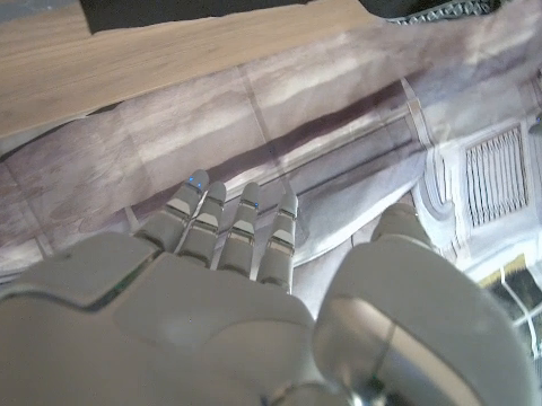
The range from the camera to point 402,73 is 55.9 centimetres.
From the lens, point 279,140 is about 51.4 centimetres away.
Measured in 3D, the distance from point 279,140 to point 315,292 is 30.7 centimetres.
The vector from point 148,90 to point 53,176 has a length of 23.3 centimetres.
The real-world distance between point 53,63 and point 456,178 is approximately 74.6 centimetres.
